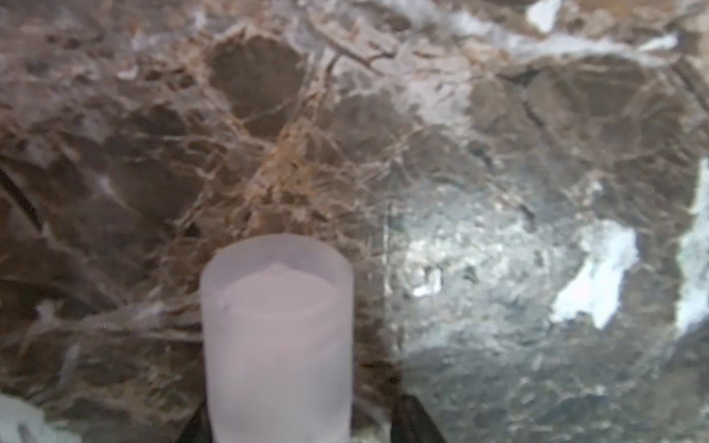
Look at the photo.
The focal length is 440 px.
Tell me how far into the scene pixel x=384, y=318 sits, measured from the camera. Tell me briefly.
Approximately 9.6 centimetres.
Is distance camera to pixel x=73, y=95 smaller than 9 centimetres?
yes
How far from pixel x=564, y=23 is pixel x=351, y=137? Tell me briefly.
4.1 centimetres
